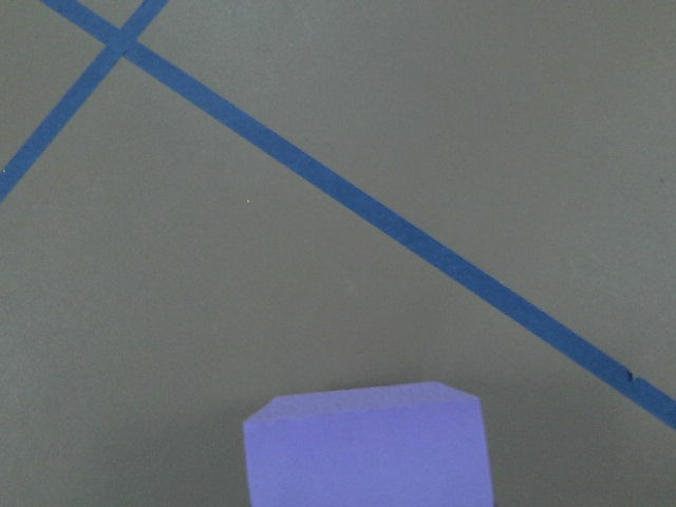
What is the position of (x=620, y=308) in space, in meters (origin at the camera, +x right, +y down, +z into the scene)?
(0.117, 0.022, 0.202)

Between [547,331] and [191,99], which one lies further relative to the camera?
[191,99]

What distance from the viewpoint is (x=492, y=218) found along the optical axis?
0.690 ft

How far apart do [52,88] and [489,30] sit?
0.204 meters

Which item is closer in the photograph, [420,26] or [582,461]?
[582,461]

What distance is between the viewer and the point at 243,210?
215mm

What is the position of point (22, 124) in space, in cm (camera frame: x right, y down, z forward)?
(-14.5, -6.1, 22.5)

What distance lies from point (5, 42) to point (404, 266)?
0.216 metres

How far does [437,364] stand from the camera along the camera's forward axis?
20.1 centimetres

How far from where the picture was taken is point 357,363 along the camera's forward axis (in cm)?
20.2

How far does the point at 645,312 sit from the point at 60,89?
0.276 metres

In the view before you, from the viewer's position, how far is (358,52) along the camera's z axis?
0.225 metres

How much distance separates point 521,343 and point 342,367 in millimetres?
74

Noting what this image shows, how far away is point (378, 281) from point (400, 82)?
0.298ft

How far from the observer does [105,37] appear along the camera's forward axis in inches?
9.07

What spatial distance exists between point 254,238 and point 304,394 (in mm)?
69

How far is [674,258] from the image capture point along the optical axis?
0.205 metres

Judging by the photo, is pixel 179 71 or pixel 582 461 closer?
pixel 582 461

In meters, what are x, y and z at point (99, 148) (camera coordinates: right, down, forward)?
(-0.108, -0.049, 0.222)

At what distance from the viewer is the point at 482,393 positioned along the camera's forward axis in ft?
0.651

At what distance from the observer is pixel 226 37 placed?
229 millimetres
